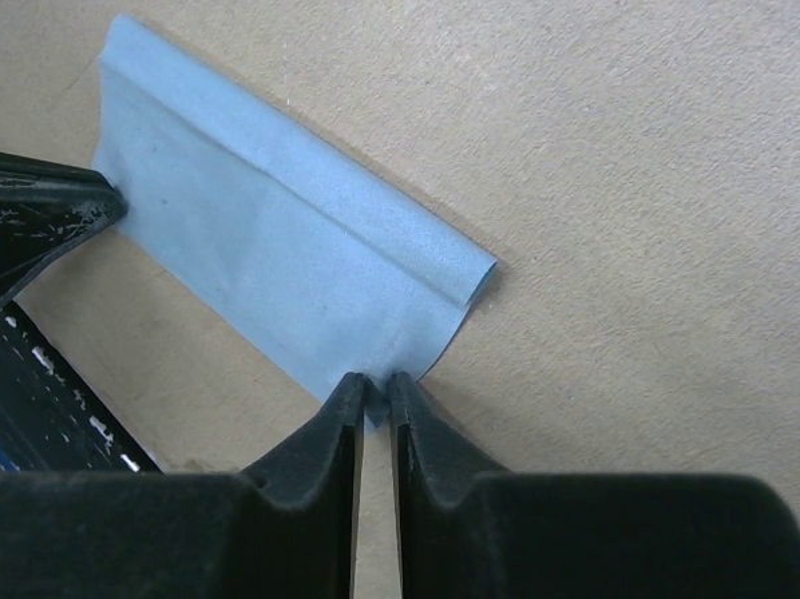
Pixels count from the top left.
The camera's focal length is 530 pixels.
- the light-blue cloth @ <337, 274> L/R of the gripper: Left
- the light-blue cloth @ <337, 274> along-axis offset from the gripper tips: 1.0 in
